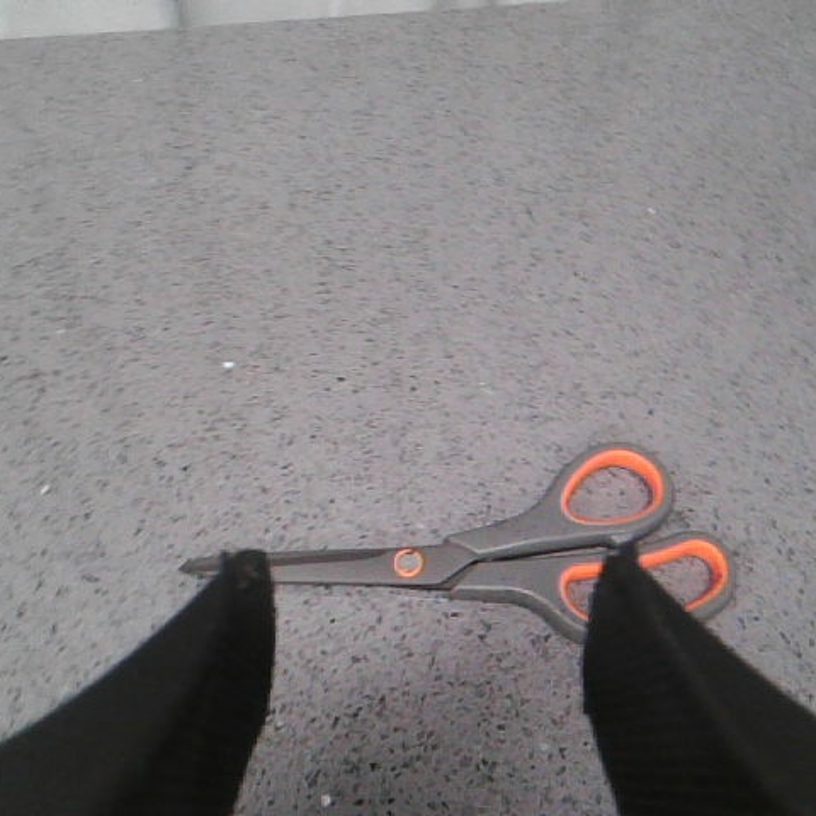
end effector to the scissors at 480,555 axial: 17.0 cm
TCP lateral offset to the scissors at 480,555: Right by 1.8 cm
